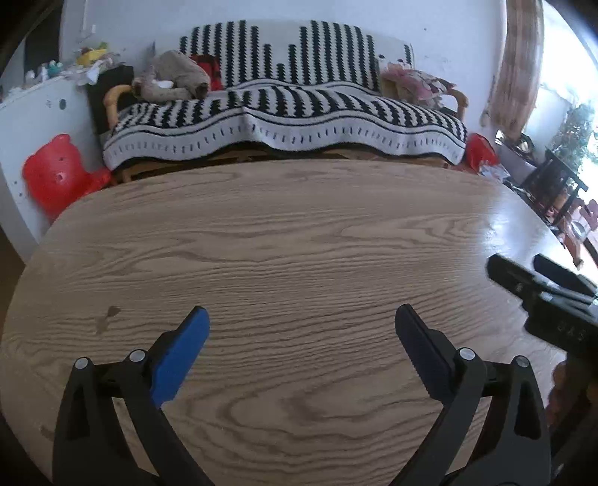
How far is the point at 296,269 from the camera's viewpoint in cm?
22.9

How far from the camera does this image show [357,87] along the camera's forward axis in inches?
42.14

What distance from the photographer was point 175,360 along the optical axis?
0.071 meters

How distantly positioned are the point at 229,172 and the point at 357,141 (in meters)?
0.617

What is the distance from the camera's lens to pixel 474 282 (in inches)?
8.68

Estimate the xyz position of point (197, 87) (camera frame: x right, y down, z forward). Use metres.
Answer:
(-0.420, -0.630, 0.712)

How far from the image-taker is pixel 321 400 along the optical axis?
0.141 m

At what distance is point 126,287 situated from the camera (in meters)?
0.195

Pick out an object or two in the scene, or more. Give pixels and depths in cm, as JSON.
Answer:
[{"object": "table", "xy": [299, 243], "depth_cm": 25.4}]

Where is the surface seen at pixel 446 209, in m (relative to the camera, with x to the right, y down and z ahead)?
(0.242, -0.055, 0.325)

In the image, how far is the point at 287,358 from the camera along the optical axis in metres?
0.165

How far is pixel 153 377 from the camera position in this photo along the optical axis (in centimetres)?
5.6

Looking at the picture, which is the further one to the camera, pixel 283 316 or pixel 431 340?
pixel 283 316

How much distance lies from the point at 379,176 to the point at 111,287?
43.2 centimetres

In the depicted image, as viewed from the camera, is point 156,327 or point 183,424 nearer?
point 183,424

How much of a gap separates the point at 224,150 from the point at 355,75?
0.918m

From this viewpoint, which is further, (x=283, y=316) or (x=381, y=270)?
(x=381, y=270)

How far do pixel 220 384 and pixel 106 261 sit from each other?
0.709ft
